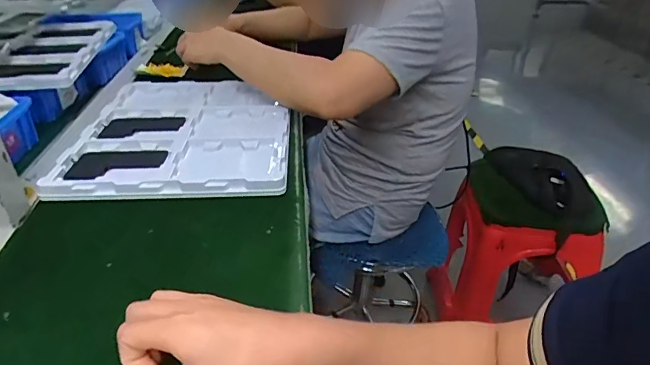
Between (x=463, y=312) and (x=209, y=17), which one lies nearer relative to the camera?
(x=463, y=312)

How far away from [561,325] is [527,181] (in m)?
0.77

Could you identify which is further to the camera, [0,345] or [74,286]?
[74,286]

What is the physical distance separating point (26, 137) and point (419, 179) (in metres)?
0.64

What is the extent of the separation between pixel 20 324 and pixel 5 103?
13.24 inches

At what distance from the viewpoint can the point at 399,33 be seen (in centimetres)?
65.6

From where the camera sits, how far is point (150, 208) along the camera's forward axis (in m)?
0.50

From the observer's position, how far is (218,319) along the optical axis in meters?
0.29

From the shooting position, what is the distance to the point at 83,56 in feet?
2.29

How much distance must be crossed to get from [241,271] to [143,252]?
0.333 ft

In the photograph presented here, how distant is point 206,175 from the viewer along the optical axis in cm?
52.3

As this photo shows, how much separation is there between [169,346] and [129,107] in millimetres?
495

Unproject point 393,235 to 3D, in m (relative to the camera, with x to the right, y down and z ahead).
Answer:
(0.140, 0.109, 0.924)

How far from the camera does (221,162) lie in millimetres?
553

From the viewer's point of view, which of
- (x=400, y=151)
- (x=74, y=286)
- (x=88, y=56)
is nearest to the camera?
(x=74, y=286)

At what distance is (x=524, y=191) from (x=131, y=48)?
887 mm

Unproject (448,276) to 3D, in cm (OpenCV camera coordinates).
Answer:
(37.3, 28.4, 136.4)

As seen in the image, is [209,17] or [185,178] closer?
[185,178]

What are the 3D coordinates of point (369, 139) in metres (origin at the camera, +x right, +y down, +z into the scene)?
(0.084, -0.081, 0.848)

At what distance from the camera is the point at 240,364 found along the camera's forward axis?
281mm

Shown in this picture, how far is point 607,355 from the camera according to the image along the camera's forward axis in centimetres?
26.1

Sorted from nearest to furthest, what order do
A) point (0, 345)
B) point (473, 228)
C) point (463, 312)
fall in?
1. point (0, 345)
2. point (473, 228)
3. point (463, 312)

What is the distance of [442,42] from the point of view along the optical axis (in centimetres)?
69.8
